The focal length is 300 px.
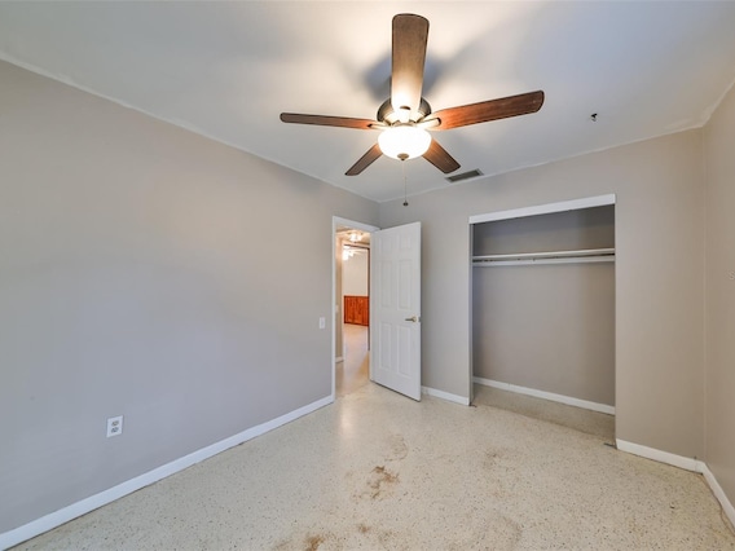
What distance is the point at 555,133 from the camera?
2293mm

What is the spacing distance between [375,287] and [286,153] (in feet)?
6.53

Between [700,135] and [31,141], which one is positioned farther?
[700,135]

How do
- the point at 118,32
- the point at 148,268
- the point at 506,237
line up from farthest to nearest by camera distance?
the point at 506,237
the point at 148,268
the point at 118,32

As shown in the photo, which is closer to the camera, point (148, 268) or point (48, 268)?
point (48, 268)

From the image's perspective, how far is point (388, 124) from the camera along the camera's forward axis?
1560 mm

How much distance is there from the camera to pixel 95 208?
177cm

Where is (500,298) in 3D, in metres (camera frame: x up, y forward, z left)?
(-0.29, 3.85, -1.70)

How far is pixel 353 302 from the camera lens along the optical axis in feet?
31.5

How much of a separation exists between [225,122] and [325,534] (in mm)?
2667

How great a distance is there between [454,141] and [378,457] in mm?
2560

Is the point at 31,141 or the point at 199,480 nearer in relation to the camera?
the point at 31,141

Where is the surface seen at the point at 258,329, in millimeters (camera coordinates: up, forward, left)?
(-481, 2640, 985)

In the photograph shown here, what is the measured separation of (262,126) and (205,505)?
8.33 feet

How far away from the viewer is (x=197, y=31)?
1.36 meters

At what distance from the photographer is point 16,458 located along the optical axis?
1.51 m

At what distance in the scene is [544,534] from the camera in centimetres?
161

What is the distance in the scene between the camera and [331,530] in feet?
5.26

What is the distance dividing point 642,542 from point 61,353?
3.30 metres

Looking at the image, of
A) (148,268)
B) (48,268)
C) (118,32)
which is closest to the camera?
(118,32)

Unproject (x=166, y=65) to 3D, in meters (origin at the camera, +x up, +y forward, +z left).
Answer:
(1.13, 1.57, 1.08)

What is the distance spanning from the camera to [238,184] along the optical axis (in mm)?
2494

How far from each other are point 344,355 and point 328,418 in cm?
263
